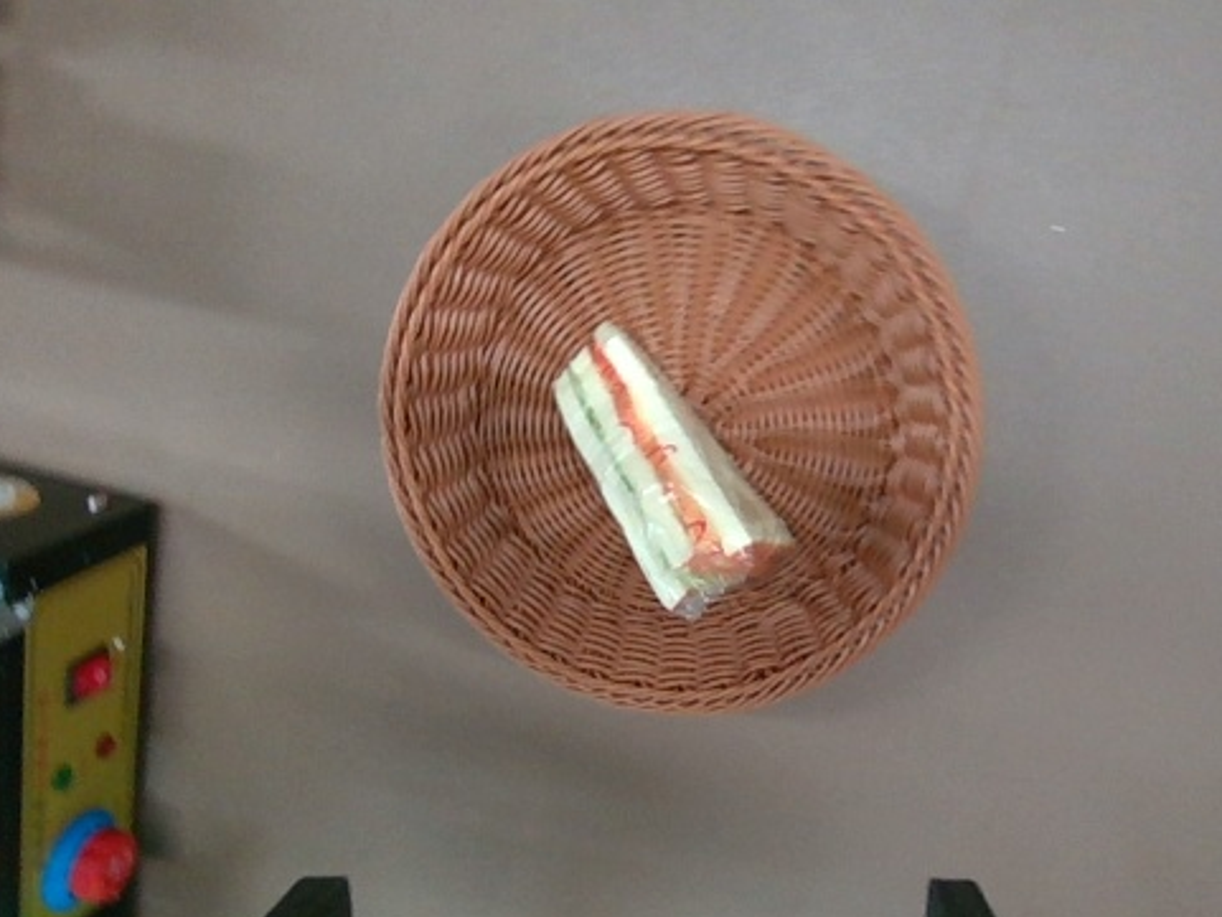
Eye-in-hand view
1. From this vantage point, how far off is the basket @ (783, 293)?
The distance from the camera to the basket @ (783, 293) comes out to 19.4 in.
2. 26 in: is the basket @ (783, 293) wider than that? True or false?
False.
